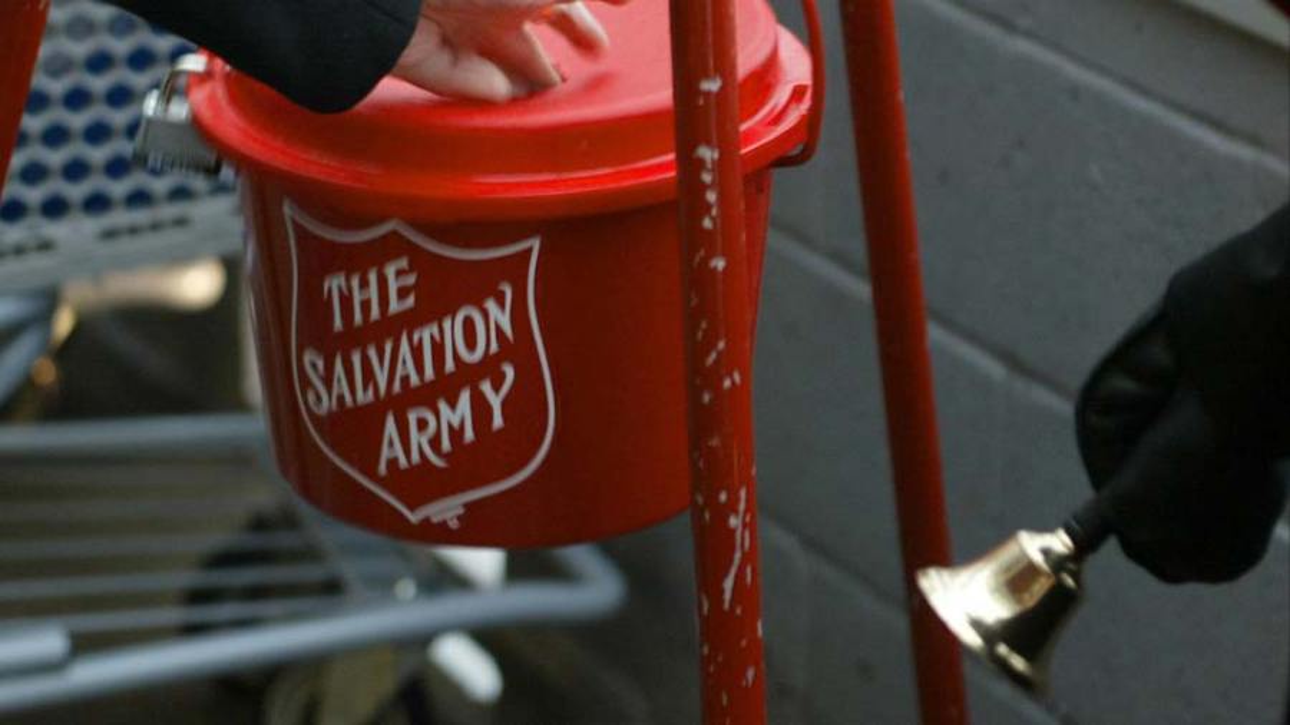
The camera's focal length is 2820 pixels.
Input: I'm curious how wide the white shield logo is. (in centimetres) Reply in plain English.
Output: Just about 11.7 centimetres.
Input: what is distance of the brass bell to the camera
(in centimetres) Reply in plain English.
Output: Close to 112.8 centimetres.
